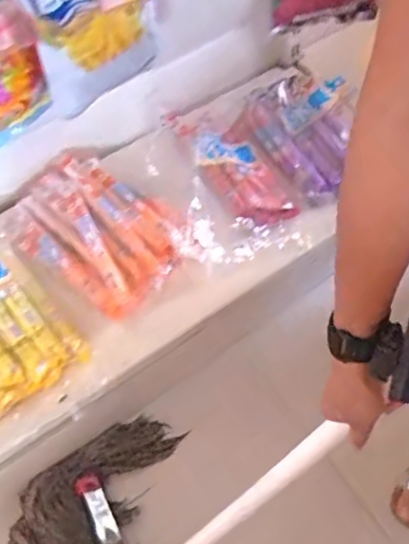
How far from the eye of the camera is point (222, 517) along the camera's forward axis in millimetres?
684

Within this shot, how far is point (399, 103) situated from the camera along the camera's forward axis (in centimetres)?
34.0

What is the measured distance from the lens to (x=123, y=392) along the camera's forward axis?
3.242 feet

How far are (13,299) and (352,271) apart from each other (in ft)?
2.060

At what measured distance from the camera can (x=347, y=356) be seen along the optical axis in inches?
18.36

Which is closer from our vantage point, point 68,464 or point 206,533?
point 206,533

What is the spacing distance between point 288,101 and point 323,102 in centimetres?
7.2

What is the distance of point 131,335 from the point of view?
937mm

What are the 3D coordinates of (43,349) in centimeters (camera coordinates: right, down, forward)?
(-23.4, 11.2, 87.6)

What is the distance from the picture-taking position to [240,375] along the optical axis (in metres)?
1.016

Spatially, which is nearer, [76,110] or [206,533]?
[206,533]

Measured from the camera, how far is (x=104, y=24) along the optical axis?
75.4cm

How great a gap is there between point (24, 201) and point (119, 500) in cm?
53.1

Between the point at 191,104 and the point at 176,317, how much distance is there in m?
0.509

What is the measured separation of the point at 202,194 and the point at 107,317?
248 mm

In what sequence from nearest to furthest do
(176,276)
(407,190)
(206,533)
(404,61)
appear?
1. (404,61)
2. (407,190)
3. (206,533)
4. (176,276)

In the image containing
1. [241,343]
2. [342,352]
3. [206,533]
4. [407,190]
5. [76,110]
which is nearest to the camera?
[407,190]

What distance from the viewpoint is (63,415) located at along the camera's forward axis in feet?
2.877

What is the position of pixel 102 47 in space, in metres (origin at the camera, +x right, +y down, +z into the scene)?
(-0.131, -0.291, 0.777)

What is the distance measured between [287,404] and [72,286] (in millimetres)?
398

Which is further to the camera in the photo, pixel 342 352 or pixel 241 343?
pixel 241 343

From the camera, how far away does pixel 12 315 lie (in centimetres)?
90.6

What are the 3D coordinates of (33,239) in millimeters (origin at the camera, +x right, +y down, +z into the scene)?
(-290, -56, 1025)
